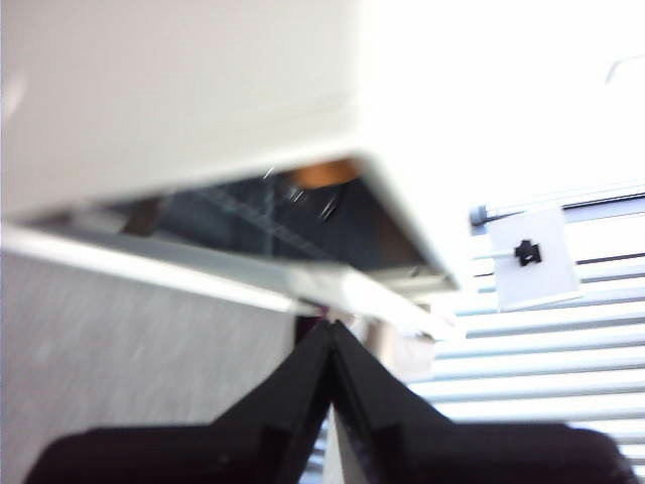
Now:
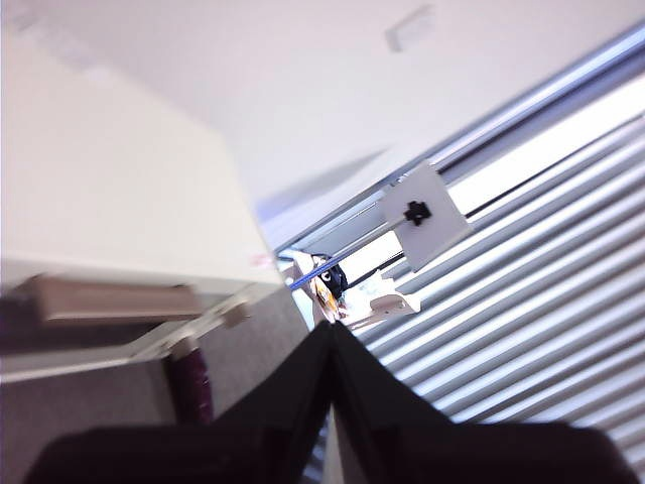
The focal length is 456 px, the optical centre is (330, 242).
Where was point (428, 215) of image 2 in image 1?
[539, 260]
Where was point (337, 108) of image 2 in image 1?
[510, 120]
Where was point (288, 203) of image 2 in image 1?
hidden
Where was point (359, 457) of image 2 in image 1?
on the gripper
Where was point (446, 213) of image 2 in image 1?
[561, 266]
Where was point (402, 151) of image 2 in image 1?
[533, 185]
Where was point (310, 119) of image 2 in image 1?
[479, 121]
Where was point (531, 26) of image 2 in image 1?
out of view
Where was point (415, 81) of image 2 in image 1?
[600, 122]
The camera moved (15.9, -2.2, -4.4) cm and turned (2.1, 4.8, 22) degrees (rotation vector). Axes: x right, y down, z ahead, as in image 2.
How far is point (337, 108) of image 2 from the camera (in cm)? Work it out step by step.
Match in image 1: (510, 120)
Lens distortion: small
Corrected for the turn = (510, 120) rotated by (-2.1, -4.8, -22) degrees = (413, 91)
Parallax in x = 413 − 337 = 76 px
Pixels from centre = 413 − 330 = 83 px
Depth = (focal length × move right − pixels from centre × move ahead) / parallax = (456 × 15.9 − 83 × (-4.4)) / 76 = (7250.4 − (-365.2)) / 76 = 7615.6 / 76 = 100.2 cm
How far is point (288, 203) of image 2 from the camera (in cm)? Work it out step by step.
Match in image 1: hidden, so can't triangulate
Depth by eye ≈ 140.1 cm
